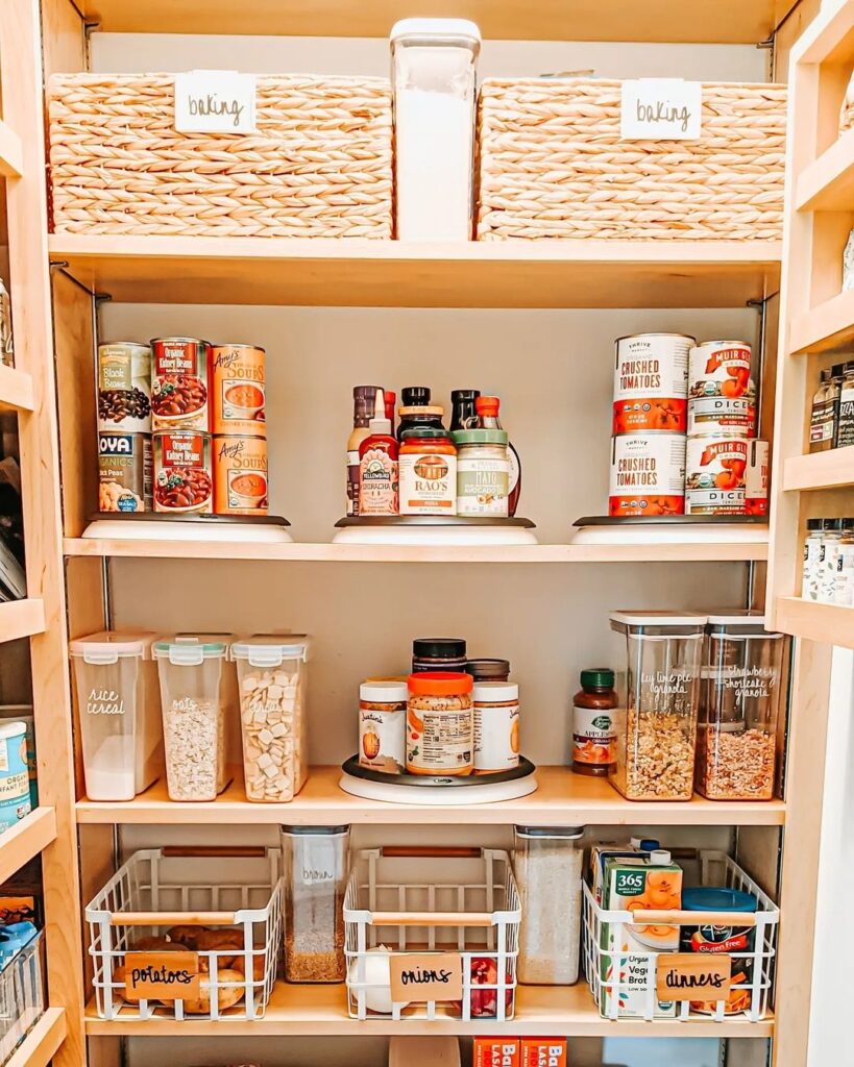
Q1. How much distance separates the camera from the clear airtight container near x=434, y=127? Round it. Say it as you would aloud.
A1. four feet

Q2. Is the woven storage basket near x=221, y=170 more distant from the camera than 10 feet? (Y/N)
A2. N

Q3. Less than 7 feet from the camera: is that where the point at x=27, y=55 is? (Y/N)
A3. Y

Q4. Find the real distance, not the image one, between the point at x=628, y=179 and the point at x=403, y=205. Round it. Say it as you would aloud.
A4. one foot

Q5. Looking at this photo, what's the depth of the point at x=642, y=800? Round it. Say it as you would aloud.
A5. five feet

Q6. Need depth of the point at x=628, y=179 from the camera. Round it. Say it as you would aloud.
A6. four feet

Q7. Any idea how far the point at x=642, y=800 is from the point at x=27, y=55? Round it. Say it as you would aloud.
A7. four feet

